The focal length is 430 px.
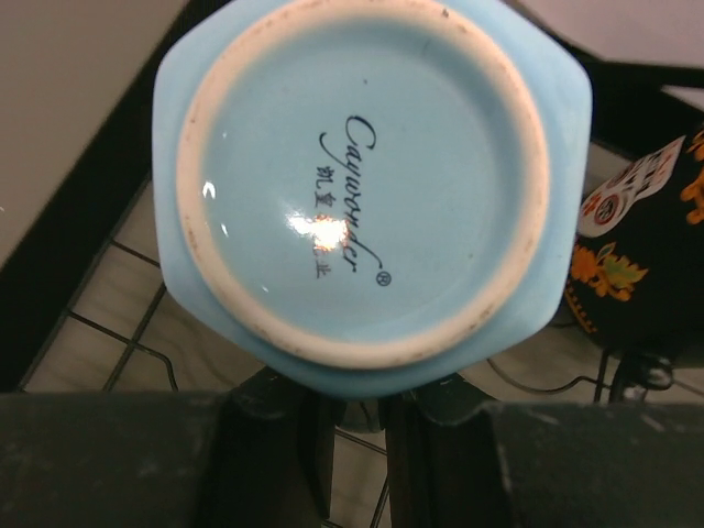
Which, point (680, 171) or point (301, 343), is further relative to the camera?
point (680, 171)

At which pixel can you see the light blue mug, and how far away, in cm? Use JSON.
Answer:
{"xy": [363, 182], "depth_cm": 7.1}

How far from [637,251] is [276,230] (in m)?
0.17

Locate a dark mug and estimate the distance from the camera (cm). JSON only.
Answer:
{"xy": [644, 248], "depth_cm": 17.9}

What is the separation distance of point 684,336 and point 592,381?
5.7 cm

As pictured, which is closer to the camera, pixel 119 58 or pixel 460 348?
pixel 460 348

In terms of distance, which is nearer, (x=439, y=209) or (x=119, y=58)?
(x=439, y=209)

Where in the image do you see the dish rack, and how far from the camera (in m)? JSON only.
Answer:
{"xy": [110, 329], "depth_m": 0.192}

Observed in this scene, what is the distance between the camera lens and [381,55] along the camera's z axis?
0.07 metres

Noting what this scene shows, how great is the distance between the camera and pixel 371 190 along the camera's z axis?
0.233 feet

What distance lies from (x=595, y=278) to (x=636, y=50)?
0.740ft

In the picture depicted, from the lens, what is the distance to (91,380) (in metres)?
0.18

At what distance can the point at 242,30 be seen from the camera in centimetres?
7.0

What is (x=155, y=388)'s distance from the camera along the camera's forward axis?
18.8cm

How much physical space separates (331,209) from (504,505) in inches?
2.01

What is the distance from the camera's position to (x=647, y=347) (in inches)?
7.78

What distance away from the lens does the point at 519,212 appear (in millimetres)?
69

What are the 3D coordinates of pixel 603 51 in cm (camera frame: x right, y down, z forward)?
(19.1, -16.6, 33.1)

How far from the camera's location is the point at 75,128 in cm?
22.9

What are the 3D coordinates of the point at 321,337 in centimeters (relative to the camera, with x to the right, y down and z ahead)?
(-0.6, 1.1, 6.8)
